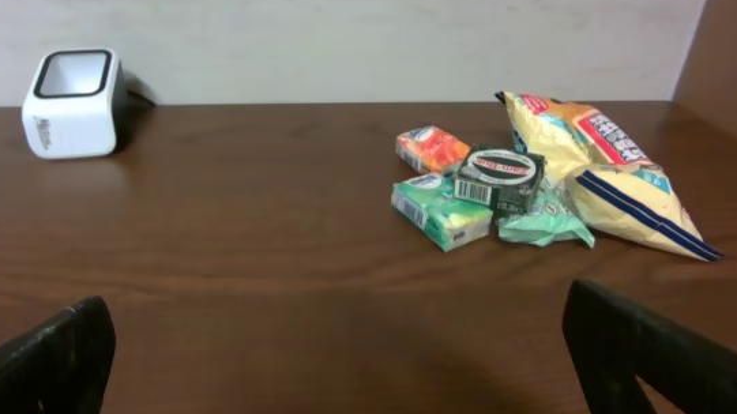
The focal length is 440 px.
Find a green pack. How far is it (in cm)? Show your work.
Location: (451, 219)
Endpoints: (410, 180), (475, 238)
Size in pixels = √((475 - 410)² + (238 - 180)²) = 87 px
Actual size ≈ 7.5 cm
Depth = focal length × actual size / size in pixels = 440 × 7.5 / 87 = 37.9 cm
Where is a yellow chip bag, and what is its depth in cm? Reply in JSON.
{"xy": [615, 184], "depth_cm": 34.0}
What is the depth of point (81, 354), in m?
0.081
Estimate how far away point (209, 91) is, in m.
0.590
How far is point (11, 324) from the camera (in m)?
0.292
